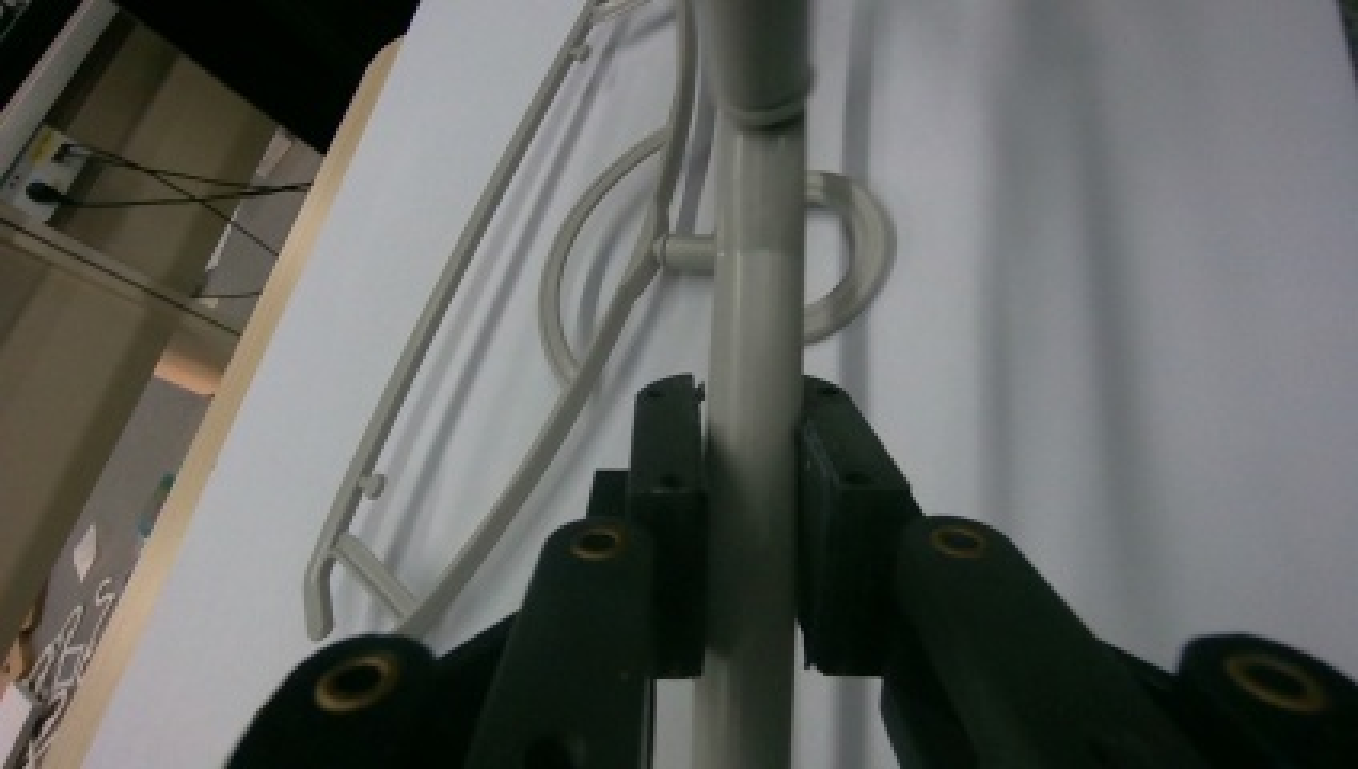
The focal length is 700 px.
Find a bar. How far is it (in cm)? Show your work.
Pixel: (747, 398)
Opposite edges: (709, 384), (802, 384)
Apparent size = 802 - 709 = 93 px
True size ≈ 1.3 cm
Depth = focal length * true size / apparent size = 700 * 1.3 / 93 = 9.8 cm
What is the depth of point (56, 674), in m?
1.767
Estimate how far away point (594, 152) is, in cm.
33.6
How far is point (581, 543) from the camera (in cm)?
7.3
